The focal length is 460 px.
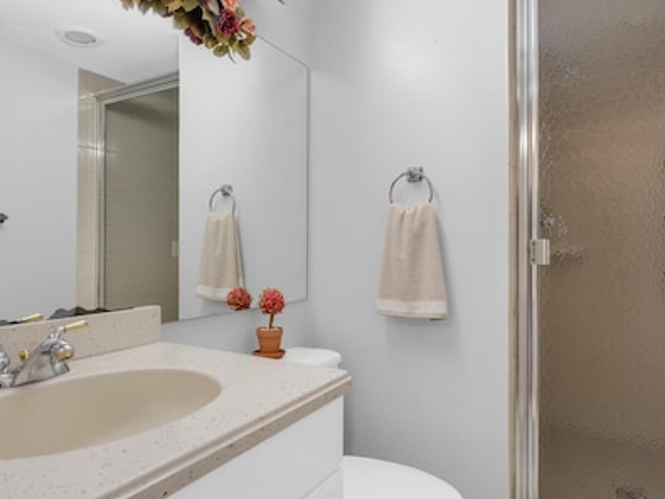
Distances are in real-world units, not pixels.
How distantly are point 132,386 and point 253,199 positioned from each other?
2.75 ft

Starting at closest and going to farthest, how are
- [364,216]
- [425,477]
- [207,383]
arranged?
[207,383], [425,477], [364,216]

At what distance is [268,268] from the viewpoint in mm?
1652

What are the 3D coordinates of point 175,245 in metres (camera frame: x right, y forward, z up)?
(-0.44, 1.28, 0.01)

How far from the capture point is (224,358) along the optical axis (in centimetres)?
98

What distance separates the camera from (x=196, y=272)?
135cm

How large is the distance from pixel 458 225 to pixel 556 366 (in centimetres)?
57

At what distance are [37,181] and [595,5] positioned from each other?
5.63ft

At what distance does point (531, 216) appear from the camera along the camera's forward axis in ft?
5.31

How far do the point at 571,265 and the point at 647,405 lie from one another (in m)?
0.47

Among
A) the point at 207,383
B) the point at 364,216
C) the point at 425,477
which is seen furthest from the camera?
the point at 364,216

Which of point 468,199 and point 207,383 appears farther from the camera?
point 468,199

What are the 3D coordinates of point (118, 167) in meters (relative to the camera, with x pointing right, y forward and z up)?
(-0.52, 1.11, 0.20)

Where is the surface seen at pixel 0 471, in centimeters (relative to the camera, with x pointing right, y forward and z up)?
(-36, 48, -24)

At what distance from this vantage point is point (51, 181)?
0.97 metres

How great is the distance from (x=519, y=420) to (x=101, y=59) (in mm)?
1649

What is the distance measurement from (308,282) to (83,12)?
1182mm

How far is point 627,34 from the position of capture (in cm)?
150

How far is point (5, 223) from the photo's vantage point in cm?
89

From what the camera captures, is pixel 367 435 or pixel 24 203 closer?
pixel 24 203

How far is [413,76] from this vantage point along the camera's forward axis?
1.66 metres

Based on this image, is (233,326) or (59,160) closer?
(59,160)

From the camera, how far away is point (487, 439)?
153 cm
